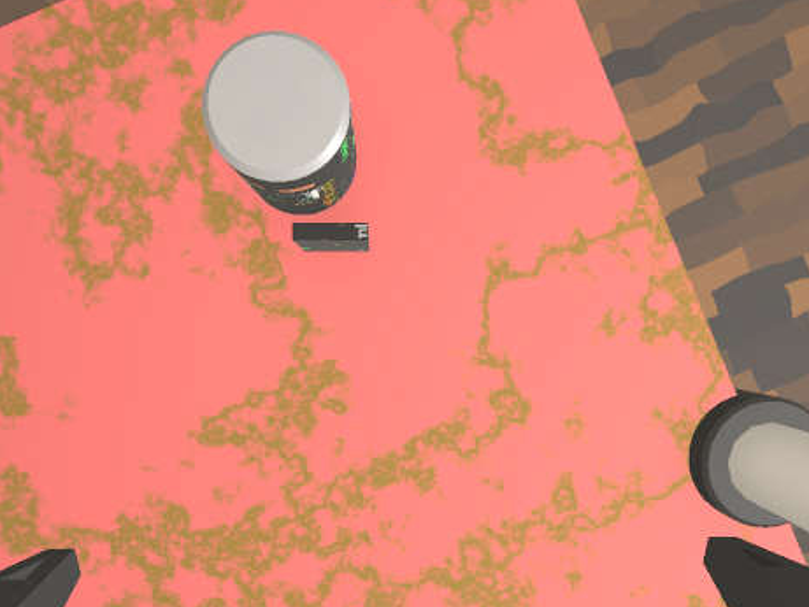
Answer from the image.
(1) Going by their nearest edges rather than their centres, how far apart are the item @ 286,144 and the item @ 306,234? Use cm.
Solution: 1.4
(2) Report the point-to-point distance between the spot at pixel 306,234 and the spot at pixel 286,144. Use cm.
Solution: 5.8
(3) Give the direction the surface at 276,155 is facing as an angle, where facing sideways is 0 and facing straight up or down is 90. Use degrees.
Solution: 90
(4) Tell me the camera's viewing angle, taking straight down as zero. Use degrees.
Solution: 3
